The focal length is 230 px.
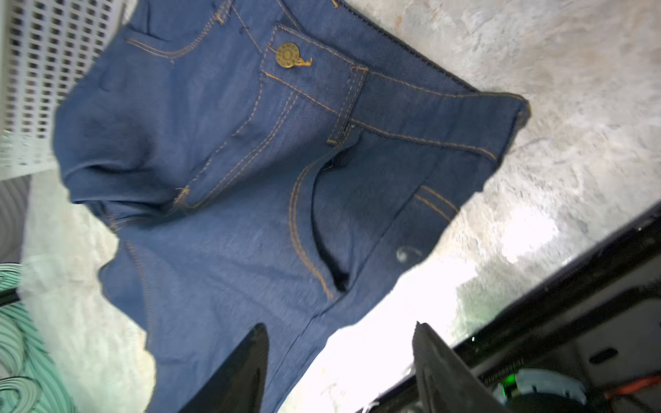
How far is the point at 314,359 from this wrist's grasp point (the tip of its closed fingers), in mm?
182

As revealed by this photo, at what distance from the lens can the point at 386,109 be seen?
18.3 cm

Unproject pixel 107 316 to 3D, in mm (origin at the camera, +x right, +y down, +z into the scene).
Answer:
(-399, 182, 407)

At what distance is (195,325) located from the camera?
306mm

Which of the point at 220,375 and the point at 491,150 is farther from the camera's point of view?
the point at 491,150

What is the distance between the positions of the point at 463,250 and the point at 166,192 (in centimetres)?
31.0

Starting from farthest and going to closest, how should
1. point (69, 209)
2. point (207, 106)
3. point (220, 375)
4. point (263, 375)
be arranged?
point (69, 209)
point (207, 106)
point (263, 375)
point (220, 375)

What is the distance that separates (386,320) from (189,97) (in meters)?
0.301

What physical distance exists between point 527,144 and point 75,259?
0.679 meters

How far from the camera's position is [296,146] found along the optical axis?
212 millimetres

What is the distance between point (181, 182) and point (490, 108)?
12.01 inches

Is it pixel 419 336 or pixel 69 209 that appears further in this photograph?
pixel 69 209

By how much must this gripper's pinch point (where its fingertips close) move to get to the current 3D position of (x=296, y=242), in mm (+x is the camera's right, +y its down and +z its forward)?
(-27, -26, 67)

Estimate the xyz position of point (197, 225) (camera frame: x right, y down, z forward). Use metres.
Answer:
(-0.114, 0.016, 0.194)

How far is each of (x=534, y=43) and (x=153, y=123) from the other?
38.0 centimetres

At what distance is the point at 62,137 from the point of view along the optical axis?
24.8 centimetres

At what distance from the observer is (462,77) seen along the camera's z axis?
16.4 centimetres

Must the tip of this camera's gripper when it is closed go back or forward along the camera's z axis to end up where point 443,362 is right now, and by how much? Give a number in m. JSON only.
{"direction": "back", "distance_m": 0.025}

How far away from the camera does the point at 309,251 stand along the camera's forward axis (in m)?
0.159

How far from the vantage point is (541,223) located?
15.9 cm

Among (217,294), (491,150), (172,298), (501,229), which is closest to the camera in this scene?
(491,150)

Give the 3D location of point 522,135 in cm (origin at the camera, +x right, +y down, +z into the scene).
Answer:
(12.7, -4.4, 15.6)

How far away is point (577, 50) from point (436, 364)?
7.54 inches

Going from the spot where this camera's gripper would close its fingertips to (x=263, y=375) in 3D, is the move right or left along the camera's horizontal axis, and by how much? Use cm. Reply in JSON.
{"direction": "left", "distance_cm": 2.9}

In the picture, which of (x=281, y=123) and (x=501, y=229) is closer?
(x=501, y=229)

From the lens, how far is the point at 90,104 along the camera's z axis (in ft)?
0.855

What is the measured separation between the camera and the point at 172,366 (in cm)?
34.2
